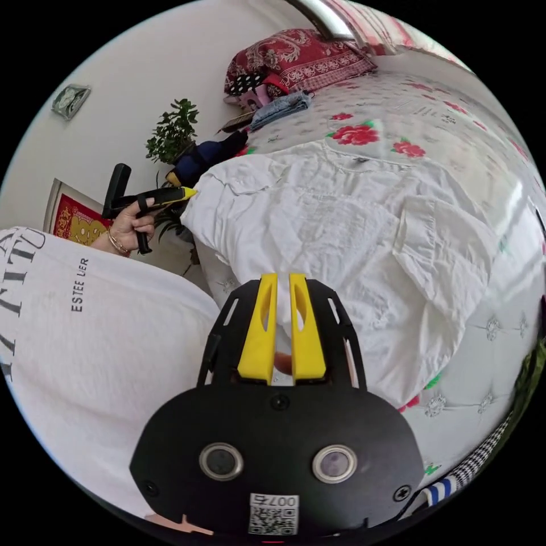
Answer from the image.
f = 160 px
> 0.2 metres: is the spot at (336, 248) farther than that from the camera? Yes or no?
Yes
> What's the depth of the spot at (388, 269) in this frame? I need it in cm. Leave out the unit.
21.0
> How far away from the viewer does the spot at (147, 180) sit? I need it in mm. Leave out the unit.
1006
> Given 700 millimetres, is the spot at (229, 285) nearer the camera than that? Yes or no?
Yes
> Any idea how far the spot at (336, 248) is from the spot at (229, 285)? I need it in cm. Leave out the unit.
26.0
